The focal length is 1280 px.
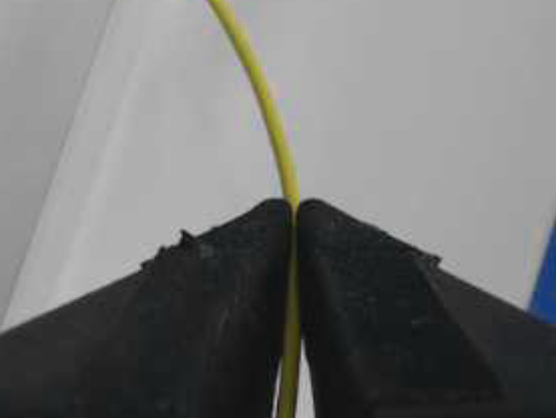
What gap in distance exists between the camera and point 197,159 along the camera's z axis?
213mm

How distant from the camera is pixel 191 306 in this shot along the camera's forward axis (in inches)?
4.16

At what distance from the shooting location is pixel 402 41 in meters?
0.218

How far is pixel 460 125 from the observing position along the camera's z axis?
22.1 centimetres

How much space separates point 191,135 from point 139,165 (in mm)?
10

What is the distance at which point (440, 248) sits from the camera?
22.2 cm

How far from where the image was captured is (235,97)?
21.4 cm

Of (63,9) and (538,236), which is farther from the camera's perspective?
(538,236)

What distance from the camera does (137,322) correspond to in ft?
0.327

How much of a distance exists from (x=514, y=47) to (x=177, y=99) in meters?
0.060

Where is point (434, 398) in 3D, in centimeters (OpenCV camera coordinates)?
(1.0, 1.2, 8.3)

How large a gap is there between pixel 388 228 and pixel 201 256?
97mm

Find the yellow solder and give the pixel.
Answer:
(241, 37)

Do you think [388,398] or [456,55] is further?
[456,55]

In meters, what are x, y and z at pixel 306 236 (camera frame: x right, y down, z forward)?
(0.003, 0.003, 0.147)

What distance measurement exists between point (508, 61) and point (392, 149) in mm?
26

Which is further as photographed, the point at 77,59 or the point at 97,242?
the point at 97,242

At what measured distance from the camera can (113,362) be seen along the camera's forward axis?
8.8 centimetres
